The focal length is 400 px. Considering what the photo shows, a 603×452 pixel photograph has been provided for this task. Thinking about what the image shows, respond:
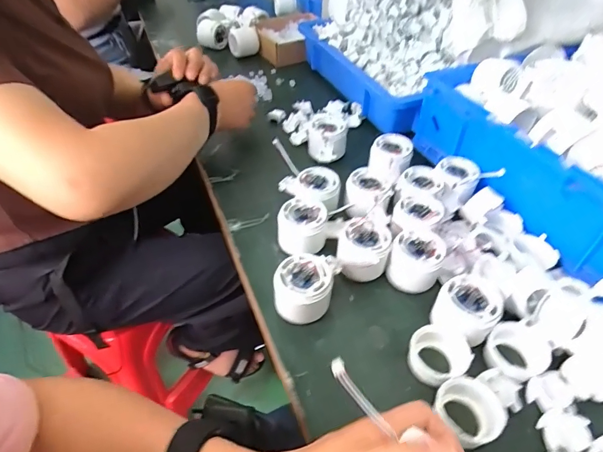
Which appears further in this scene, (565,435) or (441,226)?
(441,226)

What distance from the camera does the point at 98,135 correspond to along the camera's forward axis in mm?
404

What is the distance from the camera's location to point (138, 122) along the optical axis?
0.444 meters

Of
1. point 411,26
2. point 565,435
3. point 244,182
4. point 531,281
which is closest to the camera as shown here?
point 565,435

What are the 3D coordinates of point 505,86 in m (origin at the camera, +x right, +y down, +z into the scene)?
(0.291, -0.199, 0.567)

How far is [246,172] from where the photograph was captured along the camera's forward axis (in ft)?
1.983

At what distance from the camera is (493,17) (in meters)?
0.591

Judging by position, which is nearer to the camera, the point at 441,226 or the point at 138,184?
the point at 138,184

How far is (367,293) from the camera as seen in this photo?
1.494 feet

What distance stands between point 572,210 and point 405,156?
21.6 cm

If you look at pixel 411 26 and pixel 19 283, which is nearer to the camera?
pixel 19 283

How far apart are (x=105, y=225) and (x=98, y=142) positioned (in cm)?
27.4

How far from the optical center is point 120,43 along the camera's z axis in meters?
1.194

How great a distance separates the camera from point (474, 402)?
35.9 cm

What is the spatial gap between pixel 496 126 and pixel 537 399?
12.28 inches

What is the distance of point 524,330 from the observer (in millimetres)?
400

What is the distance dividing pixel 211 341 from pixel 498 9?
0.786 metres

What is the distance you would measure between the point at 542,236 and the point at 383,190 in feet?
0.657

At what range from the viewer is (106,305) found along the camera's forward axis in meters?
0.649

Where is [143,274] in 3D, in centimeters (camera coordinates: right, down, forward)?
(-26.4, 8.1, 66.2)

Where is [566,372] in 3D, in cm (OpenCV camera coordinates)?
(25.7, 14.2, 38.5)

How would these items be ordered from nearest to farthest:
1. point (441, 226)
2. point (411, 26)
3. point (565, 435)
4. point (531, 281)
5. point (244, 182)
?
point (565, 435)
point (531, 281)
point (441, 226)
point (244, 182)
point (411, 26)

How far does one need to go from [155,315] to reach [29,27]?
460 millimetres
